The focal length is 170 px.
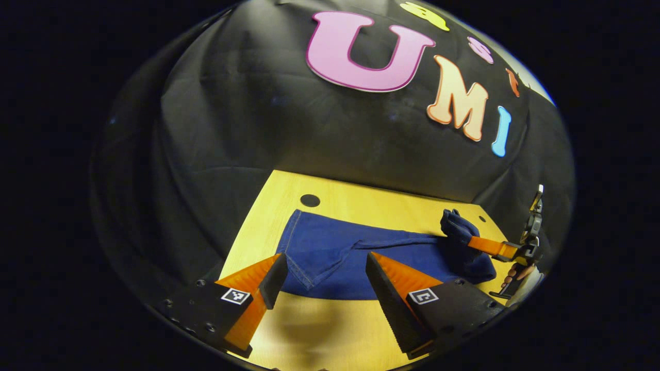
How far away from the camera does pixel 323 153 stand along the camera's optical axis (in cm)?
48.8

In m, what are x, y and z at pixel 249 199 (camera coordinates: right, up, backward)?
(-0.300, -0.046, -0.565)

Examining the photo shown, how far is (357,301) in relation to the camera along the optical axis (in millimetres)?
230

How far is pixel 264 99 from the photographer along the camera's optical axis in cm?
35.3

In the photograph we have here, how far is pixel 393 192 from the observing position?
59.5 centimetres

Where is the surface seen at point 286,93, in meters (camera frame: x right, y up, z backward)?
(-0.108, 0.275, -0.347)

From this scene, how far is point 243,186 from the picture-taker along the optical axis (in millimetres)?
531

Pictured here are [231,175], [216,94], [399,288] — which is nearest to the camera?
[399,288]

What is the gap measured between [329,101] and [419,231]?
0.50m

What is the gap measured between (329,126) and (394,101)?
0.20 metres

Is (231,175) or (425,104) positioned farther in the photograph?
(231,175)

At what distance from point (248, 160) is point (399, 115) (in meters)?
0.49

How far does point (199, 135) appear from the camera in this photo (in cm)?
37.7

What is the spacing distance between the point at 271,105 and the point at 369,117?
0.27 m

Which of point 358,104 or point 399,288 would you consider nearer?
point 399,288

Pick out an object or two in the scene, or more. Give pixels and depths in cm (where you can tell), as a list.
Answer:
- jeans (356,257): 32.2 cm
- yellow table (330,330)

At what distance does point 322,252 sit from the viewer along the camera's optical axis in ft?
1.03

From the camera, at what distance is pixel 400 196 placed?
58.3cm
